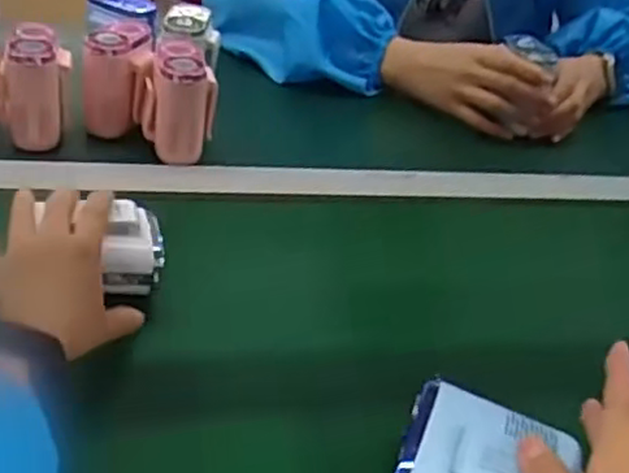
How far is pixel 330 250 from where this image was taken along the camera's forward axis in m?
1.122

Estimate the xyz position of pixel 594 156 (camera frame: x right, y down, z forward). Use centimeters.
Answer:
(30.0, -8.5, 83.6)

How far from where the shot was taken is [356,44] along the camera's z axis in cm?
82.4

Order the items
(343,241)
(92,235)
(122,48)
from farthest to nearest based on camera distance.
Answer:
(343,241) > (122,48) > (92,235)

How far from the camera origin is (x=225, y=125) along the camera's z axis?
0.899 meters

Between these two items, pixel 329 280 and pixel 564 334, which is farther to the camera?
pixel 329 280

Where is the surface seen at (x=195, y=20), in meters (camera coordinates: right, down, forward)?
(-0.108, -0.195, 0.697)

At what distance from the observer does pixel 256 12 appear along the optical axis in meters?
0.854

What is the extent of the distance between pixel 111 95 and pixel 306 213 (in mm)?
521

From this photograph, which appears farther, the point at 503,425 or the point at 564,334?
the point at 564,334

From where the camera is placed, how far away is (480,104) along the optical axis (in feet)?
2.569

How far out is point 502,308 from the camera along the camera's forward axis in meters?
1.012

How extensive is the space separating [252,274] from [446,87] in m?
0.493

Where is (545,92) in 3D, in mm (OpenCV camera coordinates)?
(224, -140, 760)

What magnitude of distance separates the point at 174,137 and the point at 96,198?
0.506ft

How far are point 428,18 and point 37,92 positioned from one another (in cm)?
61.2

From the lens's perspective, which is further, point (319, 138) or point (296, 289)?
point (296, 289)

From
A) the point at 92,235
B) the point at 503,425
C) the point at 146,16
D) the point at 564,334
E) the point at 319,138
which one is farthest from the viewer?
the point at 564,334

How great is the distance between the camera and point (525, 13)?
101.4 centimetres

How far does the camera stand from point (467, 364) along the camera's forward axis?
103.7 centimetres

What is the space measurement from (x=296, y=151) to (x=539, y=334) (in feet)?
1.313

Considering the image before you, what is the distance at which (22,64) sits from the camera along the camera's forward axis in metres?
0.581

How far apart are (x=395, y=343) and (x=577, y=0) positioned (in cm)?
52.2
